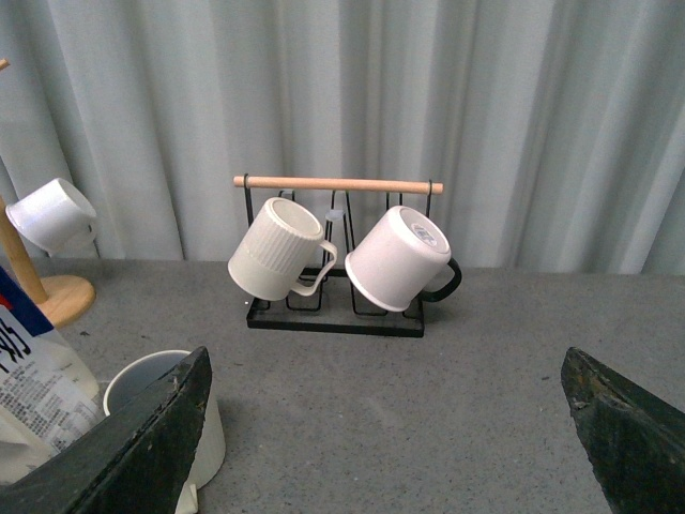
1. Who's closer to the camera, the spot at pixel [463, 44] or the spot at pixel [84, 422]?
That would be the spot at pixel [84, 422].
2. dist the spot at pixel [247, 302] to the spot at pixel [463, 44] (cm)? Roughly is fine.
Straight line: 45 cm.
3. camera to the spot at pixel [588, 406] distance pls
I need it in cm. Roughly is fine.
That's 9 cm.
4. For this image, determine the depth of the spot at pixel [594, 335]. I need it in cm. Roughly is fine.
Roughly 54 cm.
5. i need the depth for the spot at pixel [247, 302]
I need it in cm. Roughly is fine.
The depth is 60 cm.
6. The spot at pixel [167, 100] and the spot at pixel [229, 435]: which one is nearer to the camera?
Pretty sure it's the spot at pixel [229, 435].
